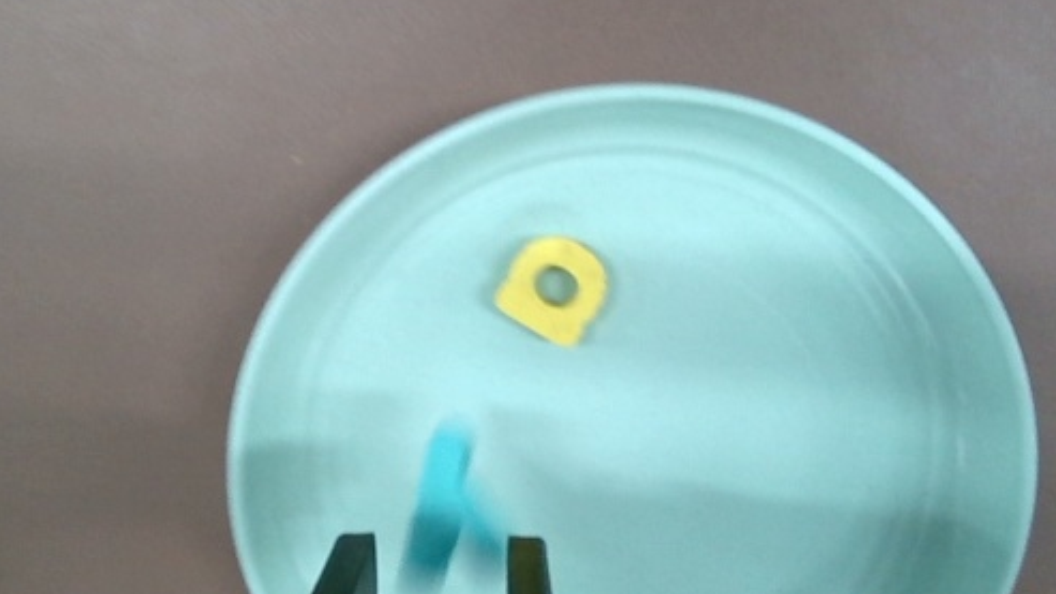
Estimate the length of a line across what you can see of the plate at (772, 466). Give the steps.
True size ≈ 19.3 cm
Edges: (231, 472), (1030, 389)
Apparent size = √((1030 − 231)² + (472 − 389)²) = 803 px
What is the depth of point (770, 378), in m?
0.22
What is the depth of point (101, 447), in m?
0.23
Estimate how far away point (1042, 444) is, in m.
0.22
